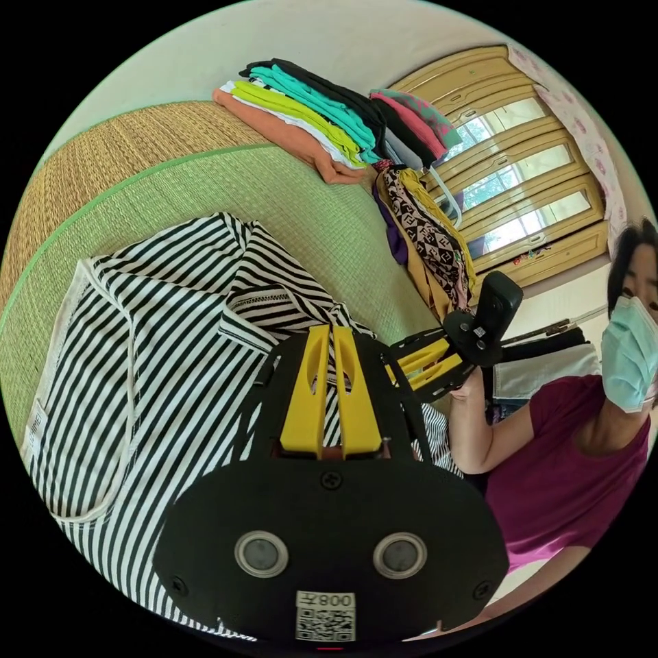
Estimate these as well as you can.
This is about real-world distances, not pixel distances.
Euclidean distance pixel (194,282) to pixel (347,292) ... 21.5 centimetres
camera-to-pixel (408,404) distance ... 7.5 centimetres
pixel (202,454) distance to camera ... 11.5 centimetres
